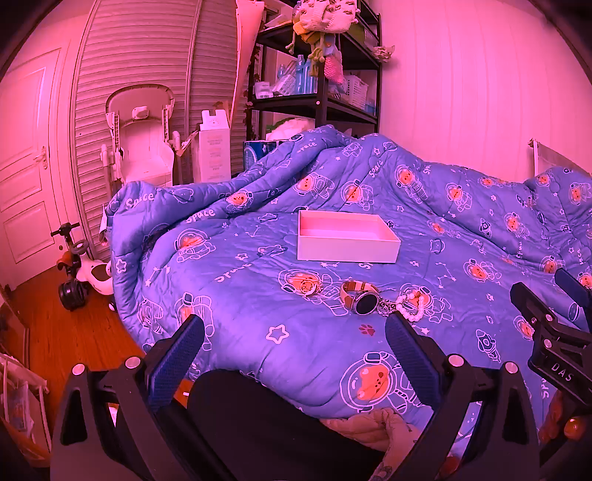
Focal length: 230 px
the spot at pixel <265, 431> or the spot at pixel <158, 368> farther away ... spot at pixel <265, 431>
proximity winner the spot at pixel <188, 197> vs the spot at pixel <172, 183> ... spot at pixel <188, 197>
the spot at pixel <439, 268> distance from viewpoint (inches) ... 16.7
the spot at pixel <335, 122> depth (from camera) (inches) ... 61.4
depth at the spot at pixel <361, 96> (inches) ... 45.5
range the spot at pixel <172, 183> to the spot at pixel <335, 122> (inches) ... 50.1
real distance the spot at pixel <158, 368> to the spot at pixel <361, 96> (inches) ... 61.5
